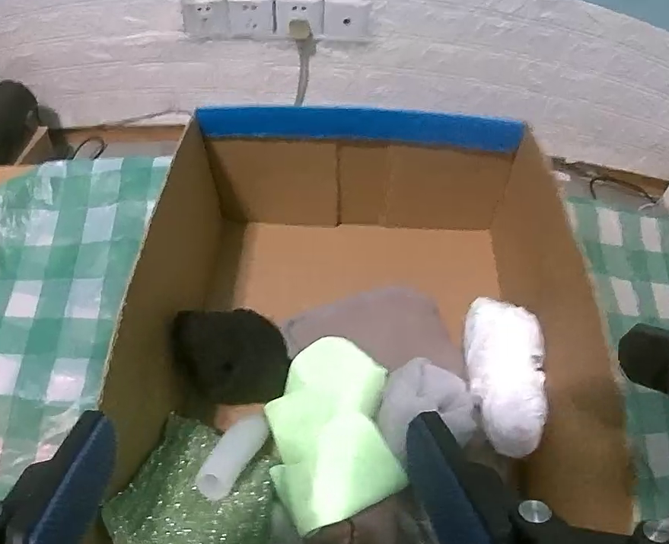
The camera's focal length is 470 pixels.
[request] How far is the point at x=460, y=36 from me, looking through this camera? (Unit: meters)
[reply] The camera is 0.760 meters from the point at x=460, y=36.
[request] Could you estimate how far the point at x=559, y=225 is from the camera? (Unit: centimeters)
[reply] 24.3 centimeters.
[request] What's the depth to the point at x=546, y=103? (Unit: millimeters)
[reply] The camera is 854 millimeters from the point at x=546, y=103.
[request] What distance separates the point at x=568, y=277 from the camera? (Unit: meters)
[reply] The point at x=568, y=277 sits about 0.232 meters away.
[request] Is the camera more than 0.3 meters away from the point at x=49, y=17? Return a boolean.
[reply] true
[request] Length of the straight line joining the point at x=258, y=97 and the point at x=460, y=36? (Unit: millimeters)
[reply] Somewhere around 415 millimeters.
